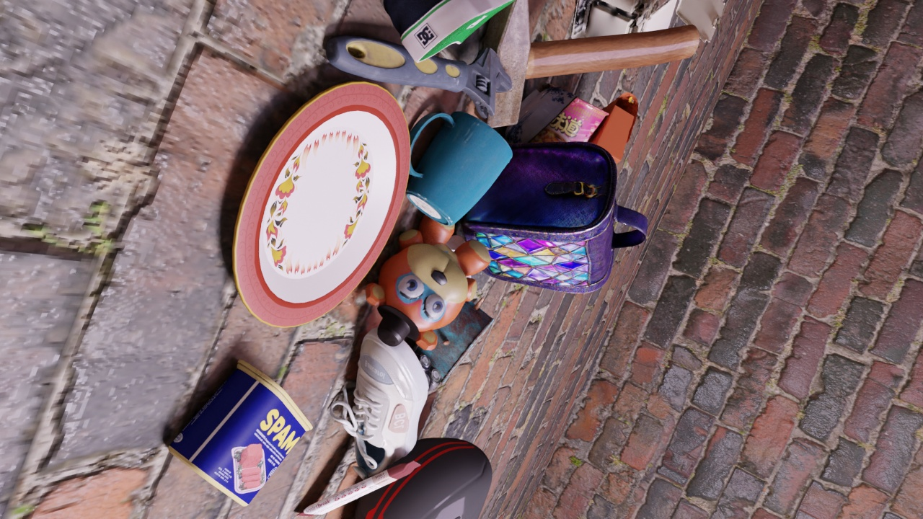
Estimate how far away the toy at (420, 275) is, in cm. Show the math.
Edges: (453, 226), (379, 338)
True size ≈ 15.3 cm
Apparent size = √((453 − 379)² + (338 − 226)²) = 134 px
Focal length ≈ 660 px
Depth = focal length × true size ÷ apparent size = 660 × 15.3 ÷ 134 = 75.4 cm
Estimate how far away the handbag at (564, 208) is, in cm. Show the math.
Edges: (458, 224), (647, 224)
True size ≈ 24.6 cm
Apparent size = 647 − 458 = 189 px
Depth = focal length × true size ÷ apparent size = 660 × 24.6 ÷ 189 = 85.9 cm
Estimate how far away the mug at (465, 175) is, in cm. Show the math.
Edges: (482, 120), (413, 206)
True size ≈ 11.7 cm
Apparent size = √((482 − 413)² + (206 − 120)²) = 110 px
Depth = focal length × true size ÷ apparent size = 660 × 11.7 ÷ 110 = 70.2 cm
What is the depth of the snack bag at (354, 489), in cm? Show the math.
Edges: (301, 516), (418, 462)
True size ≈ 16.4 cm
Apparent size = √((418 − 301)² + (516 − 462)²) = 129 px
Depth = focal length × true size ÷ apparent size = 660 × 16.4 ÷ 129 = 83.9 cm
